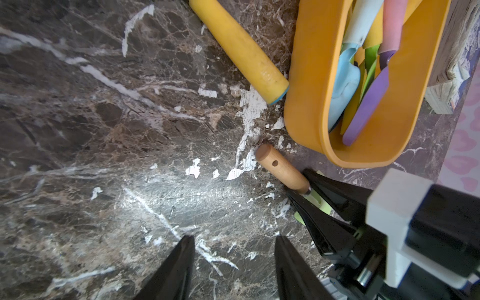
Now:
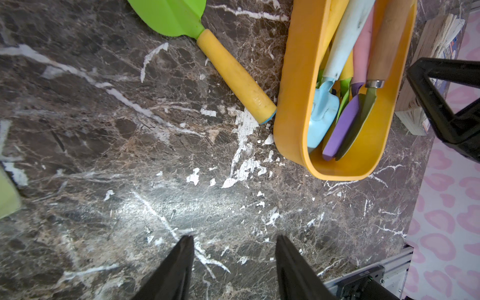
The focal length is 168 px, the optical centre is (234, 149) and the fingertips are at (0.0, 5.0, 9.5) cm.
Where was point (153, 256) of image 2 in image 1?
[152, 257]
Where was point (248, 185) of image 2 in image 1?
[256, 176]
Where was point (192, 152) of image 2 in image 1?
[190, 141]
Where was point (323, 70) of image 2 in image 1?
[345, 34]
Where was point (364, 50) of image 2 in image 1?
[399, 7]
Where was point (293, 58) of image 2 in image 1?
[307, 21]
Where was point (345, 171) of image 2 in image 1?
[368, 156]
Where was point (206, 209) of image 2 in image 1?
[210, 204]
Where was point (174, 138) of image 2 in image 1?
[168, 125]
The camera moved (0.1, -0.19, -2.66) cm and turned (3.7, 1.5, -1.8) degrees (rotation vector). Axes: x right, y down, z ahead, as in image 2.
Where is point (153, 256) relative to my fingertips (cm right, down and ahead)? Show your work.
Match in image 1: (152, 257)
Lens distortion: small
Corrected for the turn = (152, 257) rotated by (-3.7, -1.5, 1.8) degrees = (139, 272)
Parallax in y = 272 − 256 = 16 px
Pixels from centre = 272 − 149 = 123 px
Depth = (focal length × move down − pixels from centre × move ahead) / parallax = (168 × (-0.19) − 123 × (-2.66)) / 16 = (-31.92 − (-327.18)) / 16 = 295.26 / 16 = 18.5 cm
Right of the camera ≈ -8.9 cm
Down from the camera ≈ 11.1 cm
From the fingertips = (right, down, depth) − fingertips = (-8.9, 11.1, 18.5) − (0.0, 5.0, 9.5) = (-8.9, 6.1, 9.0) cm
Is that point where the fingertips would close? no
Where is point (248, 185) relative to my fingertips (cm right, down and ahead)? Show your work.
Match in image 1: (256, 176)
Lens distortion: small
Corrected for the turn = (256, 176) rotated by (-3.7, -1.5, 1.8) degrees = (251, 188)
Parallax in x = 251 − 248 = 3 px, too small to triangulate
Estimated depth ≈ 22.6 cm
Right of the camera ≈ 2.0 cm
Down from the camera ≈ 4.5 cm
From the fingertips = (right, down, depth) − fingertips = (2.0, 4.5, 22.6) − (0.0, 5.0, 9.5) = (2.0, -0.5, 13.1) cm
Is that point where the fingertips would close? no
